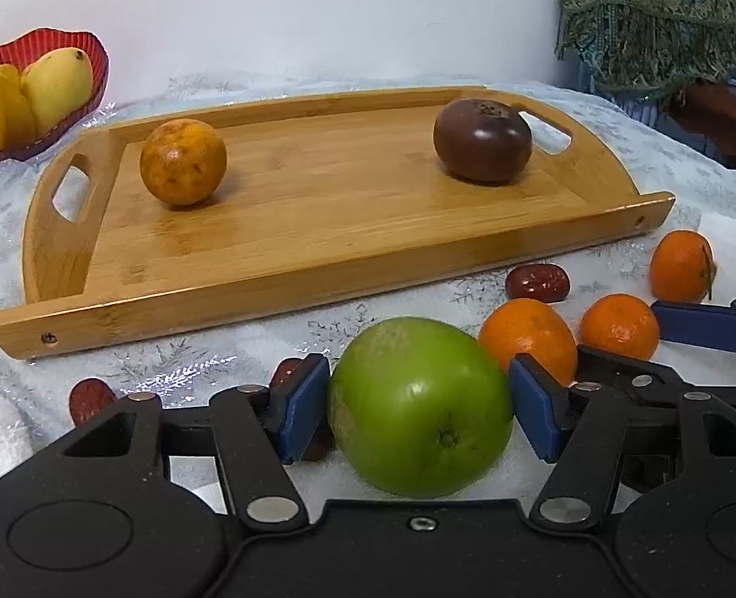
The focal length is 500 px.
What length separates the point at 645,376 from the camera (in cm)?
14.9

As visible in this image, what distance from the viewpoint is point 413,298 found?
0.23m

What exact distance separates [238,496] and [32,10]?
778 millimetres

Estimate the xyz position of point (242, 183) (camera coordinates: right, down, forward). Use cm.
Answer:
(-8.2, -7.3, 31.0)

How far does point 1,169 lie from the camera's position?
1.157ft

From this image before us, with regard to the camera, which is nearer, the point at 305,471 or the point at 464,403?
the point at 464,403

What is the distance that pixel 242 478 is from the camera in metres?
0.07

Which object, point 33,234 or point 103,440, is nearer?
point 103,440

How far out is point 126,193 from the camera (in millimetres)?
301

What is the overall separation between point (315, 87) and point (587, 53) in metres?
0.40

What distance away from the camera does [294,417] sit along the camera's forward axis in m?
0.11

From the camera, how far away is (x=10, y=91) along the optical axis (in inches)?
13.24

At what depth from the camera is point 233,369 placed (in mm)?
199

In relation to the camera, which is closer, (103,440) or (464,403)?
(103,440)

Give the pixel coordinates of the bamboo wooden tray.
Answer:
(318, 252)

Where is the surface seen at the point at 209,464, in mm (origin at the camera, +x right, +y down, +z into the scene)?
(-55, 58, 160)

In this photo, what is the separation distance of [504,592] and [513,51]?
855mm

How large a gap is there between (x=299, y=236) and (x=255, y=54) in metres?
0.52
